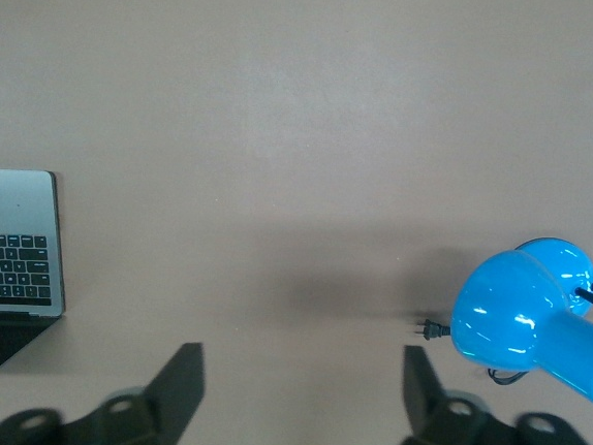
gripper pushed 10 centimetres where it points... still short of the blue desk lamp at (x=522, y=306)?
Yes
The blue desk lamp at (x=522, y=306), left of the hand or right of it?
Right
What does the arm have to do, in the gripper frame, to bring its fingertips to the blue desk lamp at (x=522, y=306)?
16.8 centimetres to the right; 3.5 centimetres down; 16.0 centimetres forward
